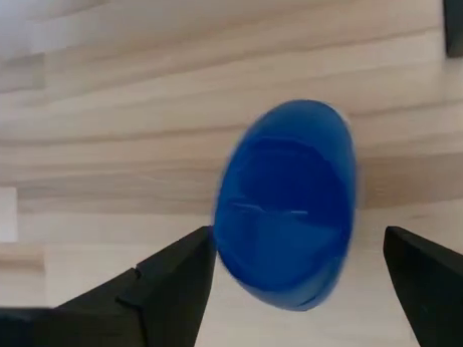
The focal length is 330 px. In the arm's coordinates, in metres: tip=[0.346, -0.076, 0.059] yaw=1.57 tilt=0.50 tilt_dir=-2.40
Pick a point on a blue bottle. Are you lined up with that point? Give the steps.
Blue bottle: pixel (285, 209)
Going straight down, the gripper lands at: (304, 237)
Gap right in the image ≈ 0.000 m
Gap up in the image ≈ 0.011 m
Image right, in the arm's axes = (cos(yaw), sin(yaw)) = (cos(1.57), sin(1.57)) = (0.001, 1.000)
Image up, in the arm's axes = (-sin(yaw), cos(yaw)) = (-1.000, 0.001)
Move = gap right * image right + gap up * image up = 0.000 * (0.001, 1.000) + 0.011 * (-1.000, 0.001) = (-0.011, 0.000) m
New position = tip + move = (0.346, -0.076) + (-0.011, 0.000) = (0.335, -0.076) m
Distance to move = sqrt((-0.011)^2 + 0.000^2) = 0.011 m
Lined up (within 0.02 m)? 0.011 < 0.02, so yes
